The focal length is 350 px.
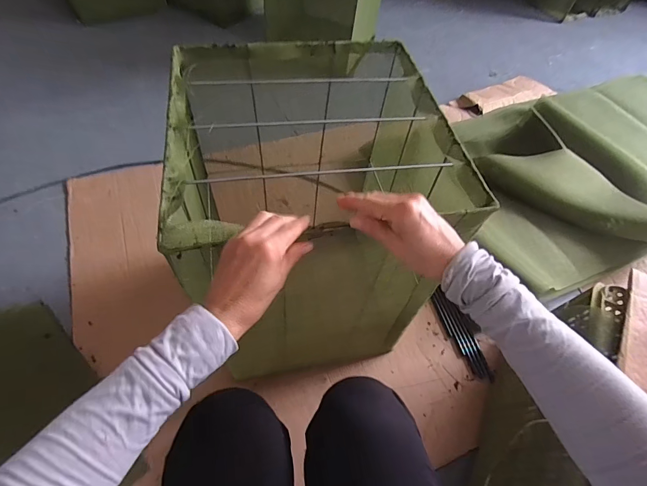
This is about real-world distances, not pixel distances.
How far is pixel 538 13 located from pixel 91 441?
2.709 m

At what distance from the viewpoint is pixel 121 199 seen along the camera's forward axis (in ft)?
3.581

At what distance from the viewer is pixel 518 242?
3.382 feet

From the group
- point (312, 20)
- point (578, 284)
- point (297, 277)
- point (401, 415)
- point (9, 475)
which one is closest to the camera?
point (9, 475)

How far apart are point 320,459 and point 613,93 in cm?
206.5

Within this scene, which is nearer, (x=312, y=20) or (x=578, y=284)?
(x=578, y=284)

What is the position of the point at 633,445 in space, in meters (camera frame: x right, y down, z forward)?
(0.226, 0.148, 0.257)

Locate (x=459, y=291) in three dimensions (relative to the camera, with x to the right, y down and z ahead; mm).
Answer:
(125, 45, 325)

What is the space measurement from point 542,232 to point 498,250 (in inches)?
9.16

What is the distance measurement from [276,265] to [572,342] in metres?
0.263

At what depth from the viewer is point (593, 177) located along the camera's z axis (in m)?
1.118

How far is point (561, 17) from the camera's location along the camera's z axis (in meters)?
2.012

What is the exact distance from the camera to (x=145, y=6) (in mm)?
1771

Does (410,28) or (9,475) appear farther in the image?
(410,28)

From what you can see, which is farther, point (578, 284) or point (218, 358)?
point (578, 284)

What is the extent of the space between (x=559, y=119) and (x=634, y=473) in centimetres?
136.2

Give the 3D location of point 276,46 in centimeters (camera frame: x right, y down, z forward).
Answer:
(-8.2, -34.3, 61.5)

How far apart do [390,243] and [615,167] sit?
128.5 centimetres

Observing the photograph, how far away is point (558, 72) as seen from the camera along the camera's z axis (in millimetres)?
1744

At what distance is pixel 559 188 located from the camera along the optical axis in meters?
1.112

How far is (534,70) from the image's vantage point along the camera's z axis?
5.719 ft

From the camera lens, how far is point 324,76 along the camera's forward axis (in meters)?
0.665

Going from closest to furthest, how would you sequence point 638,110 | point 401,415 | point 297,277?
point 401,415 → point 297,277 → point 638,110
